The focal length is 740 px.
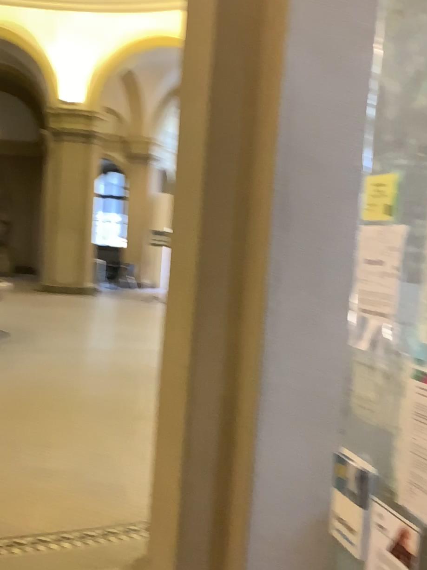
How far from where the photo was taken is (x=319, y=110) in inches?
94.0

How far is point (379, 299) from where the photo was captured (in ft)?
5.73

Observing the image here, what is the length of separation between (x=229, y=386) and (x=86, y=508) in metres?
2.04

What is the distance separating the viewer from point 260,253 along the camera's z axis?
2.43m

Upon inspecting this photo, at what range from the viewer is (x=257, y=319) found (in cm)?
242

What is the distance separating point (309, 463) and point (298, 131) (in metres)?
1.08

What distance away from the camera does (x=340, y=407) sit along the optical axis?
2.44m

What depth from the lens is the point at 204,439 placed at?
101 inches

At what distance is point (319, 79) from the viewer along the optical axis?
238 cm

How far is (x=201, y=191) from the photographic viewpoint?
2.55 meters

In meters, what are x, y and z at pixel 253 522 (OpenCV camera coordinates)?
(0.13, 0.78, 2.43)

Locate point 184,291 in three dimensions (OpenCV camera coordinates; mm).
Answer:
(-104, 26, 2624)

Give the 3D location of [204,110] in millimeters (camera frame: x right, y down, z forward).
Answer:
(-29, -592, 2537)

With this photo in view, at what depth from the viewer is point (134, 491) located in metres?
4.47
